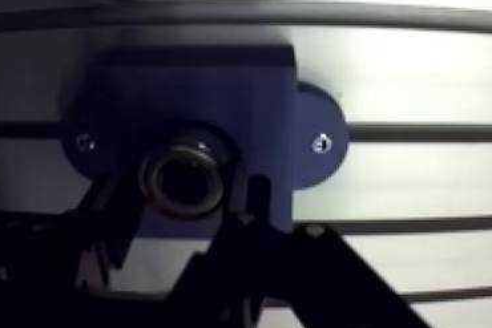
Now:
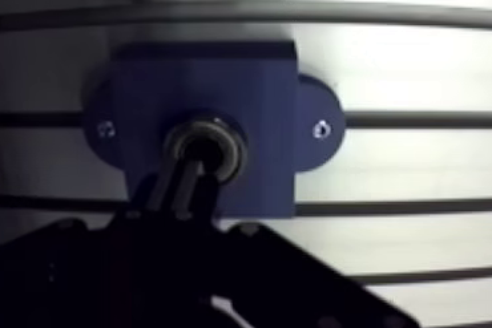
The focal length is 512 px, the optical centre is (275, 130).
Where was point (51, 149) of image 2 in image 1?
[29, 161]
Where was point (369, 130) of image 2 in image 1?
[373, 144]
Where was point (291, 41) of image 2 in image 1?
[289, 46]
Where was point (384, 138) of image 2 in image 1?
[391, 153]
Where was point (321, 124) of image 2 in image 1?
[321, 137]
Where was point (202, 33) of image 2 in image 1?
[192, 37]
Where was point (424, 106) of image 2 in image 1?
[436, 118]
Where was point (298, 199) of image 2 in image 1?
[296, 218]
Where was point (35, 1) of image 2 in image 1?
[9, 1]
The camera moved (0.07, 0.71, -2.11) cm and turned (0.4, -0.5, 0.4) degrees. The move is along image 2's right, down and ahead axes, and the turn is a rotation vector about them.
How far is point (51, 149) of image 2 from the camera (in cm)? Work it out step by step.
Same point in image 1: (29, 161)
Lens distortion: too large to triangulate
Depth by eye ≈ 23.8 cm
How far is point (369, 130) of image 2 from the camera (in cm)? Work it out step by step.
Same point in image 1: (373, 144)
Lens distortion: small
Without the rotation = (373, 144) rotated by (-0.4, 0.5, -0.4) degrees = (378, 147)
Parallax in y = 147 - 130 = 17 px
Pixels from centre = 147 - 130 = 17 px
Depth = (focal length × move down - pixels from centre × move ahead) / parallax = (512 × 0.71 - 17 × (-2.11)) / 17 = (363.52 - (-35.87)) / 17 = 399.39 / 17 = 23.5 cm
